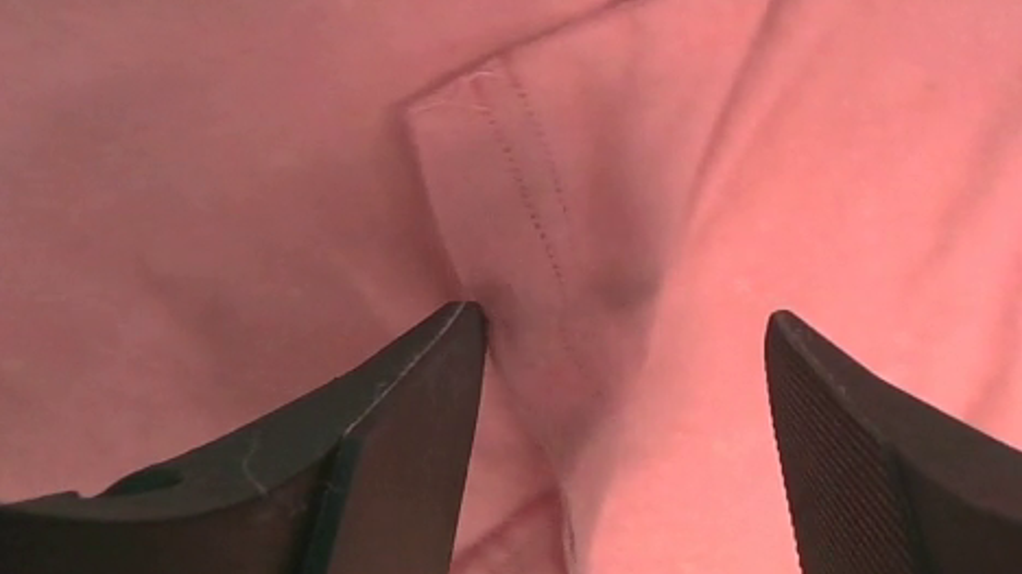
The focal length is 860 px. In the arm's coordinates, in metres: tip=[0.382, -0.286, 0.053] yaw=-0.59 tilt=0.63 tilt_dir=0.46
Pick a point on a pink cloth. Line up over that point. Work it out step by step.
Pink cloth: pixel (638, 22)
Going straight down, the gripper lands at: (589, 290)
Offset right in the image ≈ 0.013 m
Offset up in the image ≈ 0.049 m
Image right, in the arm's axes = (cos(yaw), sin(yaw)) = (cos(-0.59), sin(-0.59)) = (0.831, -0.556)
Image up, in the arm's axes = (-sin(yaw), cos(yaw)) = (0.556, 0.831)
Move = offset right * image right + offset up * image up = 0.013 * (0.831, -0.556) + 0.049 * (0.556, 0.831) = (0.038, 0.033) m
New position = tip + move = (0.382, -0.286) + (0.038, 0.033) = (0.420, -0.253) m
Distance to move = sqrt(0.038^2 + 0.033^2) = 0.050 m
Lined up already (within 0.02 m)? 0.050 >= 0.02, so no
